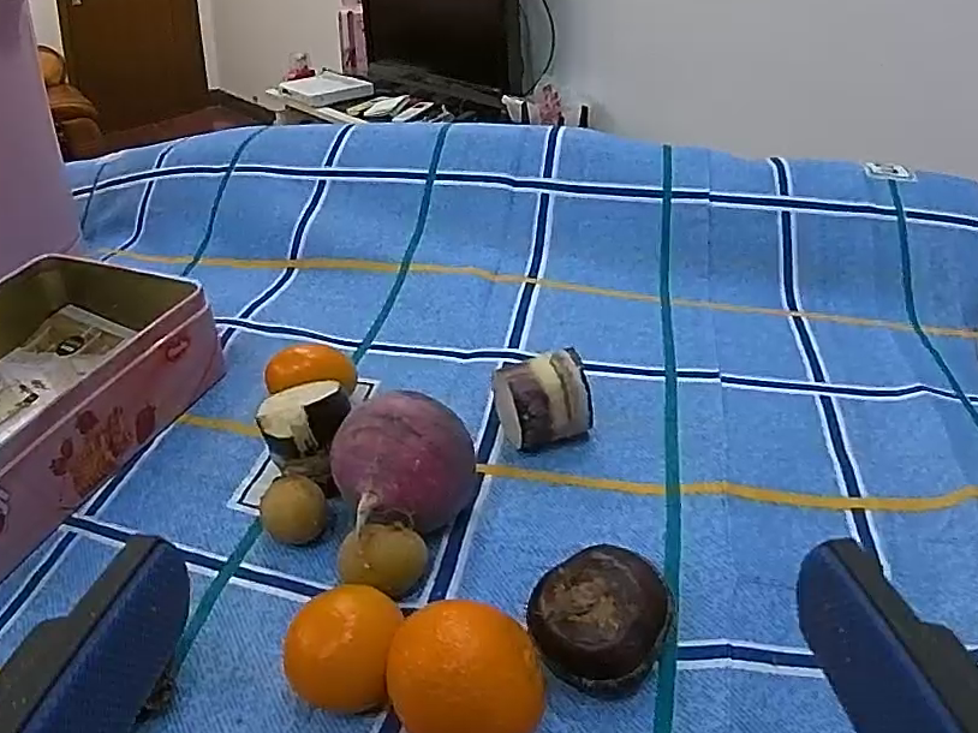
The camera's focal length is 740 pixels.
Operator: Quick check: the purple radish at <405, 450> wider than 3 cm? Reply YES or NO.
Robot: YES
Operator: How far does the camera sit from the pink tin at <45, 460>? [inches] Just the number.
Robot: 10.0
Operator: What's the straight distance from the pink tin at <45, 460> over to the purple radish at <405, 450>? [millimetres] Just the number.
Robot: 152
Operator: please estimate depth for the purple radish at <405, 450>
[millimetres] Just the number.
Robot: 244
